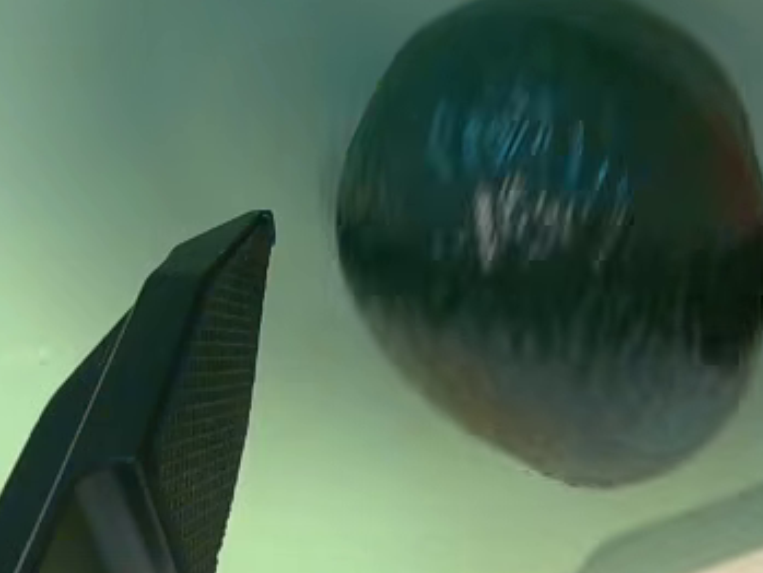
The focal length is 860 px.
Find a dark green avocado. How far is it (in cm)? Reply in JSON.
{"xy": [554, 224], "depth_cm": 10.5}
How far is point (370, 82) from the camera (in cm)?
12.5
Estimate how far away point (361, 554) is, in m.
0.160
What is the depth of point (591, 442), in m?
0.118
